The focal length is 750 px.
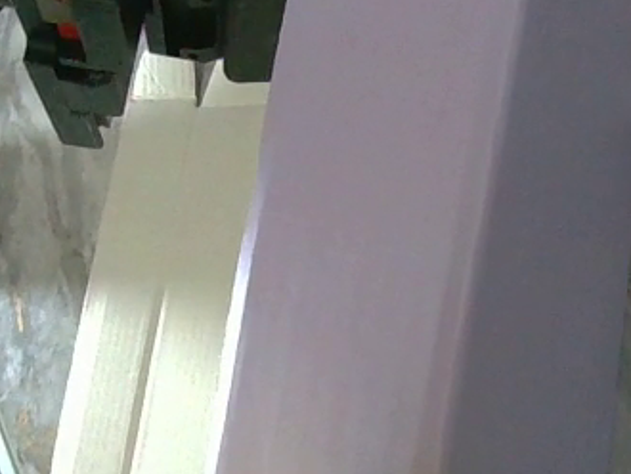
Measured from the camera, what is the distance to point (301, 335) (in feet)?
0.33

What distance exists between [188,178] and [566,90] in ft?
0.70

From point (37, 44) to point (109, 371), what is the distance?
0.19 m

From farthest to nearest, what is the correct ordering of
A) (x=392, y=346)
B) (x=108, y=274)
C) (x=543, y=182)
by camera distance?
1. (x=108, y=274)
2. (x=543, y=182)
3. (x=392, y=346)

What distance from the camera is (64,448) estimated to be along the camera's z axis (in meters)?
0.32

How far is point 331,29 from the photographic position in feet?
0.37

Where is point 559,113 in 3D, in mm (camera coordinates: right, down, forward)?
(41, -21, 124)

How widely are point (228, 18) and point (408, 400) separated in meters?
0.12

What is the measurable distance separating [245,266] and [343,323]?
0.02 metres

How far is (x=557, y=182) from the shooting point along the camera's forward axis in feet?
0.42

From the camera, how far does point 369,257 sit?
100 mm

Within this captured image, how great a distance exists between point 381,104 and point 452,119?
0.035 ft

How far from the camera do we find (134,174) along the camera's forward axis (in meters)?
0.34

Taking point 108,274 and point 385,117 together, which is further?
point 108,274

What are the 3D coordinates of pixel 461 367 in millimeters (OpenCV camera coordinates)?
(18, 17, 92)

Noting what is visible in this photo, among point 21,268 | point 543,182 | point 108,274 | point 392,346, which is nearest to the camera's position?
point 392,346

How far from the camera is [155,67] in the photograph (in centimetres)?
34.4

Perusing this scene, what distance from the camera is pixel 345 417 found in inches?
3.76

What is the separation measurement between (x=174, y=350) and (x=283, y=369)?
8.14 inches

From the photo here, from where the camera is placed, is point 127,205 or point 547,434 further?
point 127,205

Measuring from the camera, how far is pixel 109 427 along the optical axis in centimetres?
30.8

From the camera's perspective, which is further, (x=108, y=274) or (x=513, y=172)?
(x=108, y=274)

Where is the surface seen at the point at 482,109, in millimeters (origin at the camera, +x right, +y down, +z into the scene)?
(23, -17, 99)
